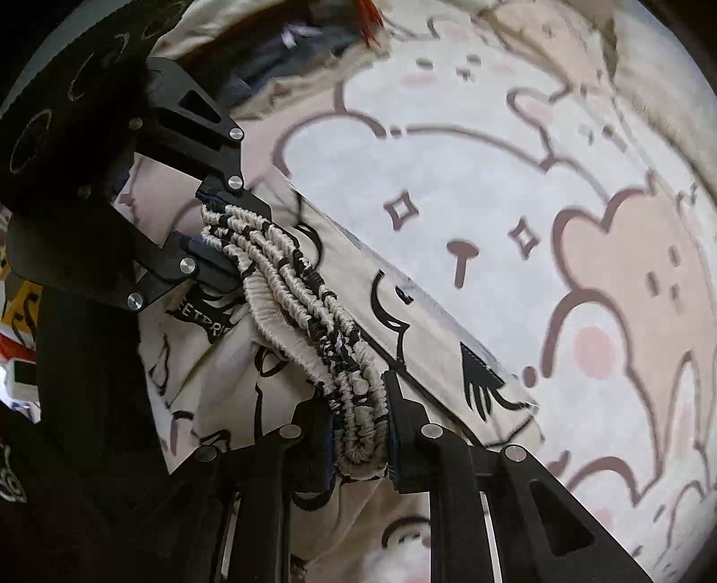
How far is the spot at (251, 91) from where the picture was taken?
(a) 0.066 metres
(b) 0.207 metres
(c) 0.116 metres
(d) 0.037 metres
b
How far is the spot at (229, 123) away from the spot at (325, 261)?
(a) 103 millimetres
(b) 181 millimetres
a
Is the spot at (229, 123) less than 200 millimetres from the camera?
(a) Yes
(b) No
a
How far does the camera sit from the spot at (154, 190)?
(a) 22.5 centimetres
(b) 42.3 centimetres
a
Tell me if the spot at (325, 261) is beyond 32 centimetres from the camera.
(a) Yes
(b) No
b
